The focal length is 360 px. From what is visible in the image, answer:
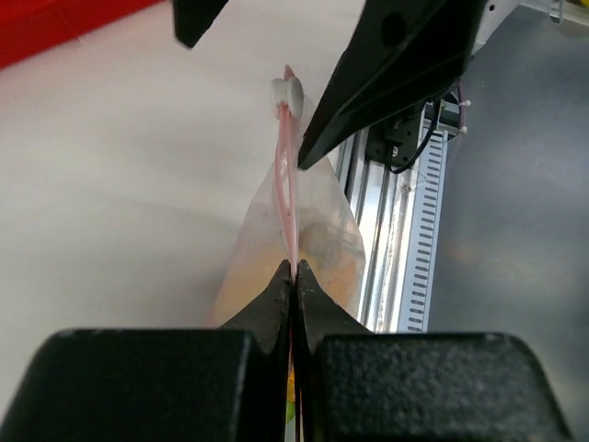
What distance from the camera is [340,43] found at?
21.25 inches

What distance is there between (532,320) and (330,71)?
44.9 centimetres

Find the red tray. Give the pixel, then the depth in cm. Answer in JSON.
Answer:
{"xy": [64, 22], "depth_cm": 44.5}

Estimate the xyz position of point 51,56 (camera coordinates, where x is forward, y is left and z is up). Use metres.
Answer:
(0.467, 0.324, 0.219)

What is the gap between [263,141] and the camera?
19.05 inches

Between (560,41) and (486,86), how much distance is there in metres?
0.183

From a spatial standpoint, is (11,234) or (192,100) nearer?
(11,234)

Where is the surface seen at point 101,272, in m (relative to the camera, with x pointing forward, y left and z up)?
(0.415, 0.228, -0.056)

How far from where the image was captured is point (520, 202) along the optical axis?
0.523 metres

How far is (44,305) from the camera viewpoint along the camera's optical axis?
39.8 centimetres

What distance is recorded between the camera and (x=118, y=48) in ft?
1.586

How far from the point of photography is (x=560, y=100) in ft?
1.897

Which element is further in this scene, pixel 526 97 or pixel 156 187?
pixel 526 97

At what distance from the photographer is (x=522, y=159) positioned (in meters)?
0.541

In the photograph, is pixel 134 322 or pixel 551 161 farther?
pixel 551 161

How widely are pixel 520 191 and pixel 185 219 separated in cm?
47.7

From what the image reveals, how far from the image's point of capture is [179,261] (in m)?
0.431

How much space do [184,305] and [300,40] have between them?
1.331 feet
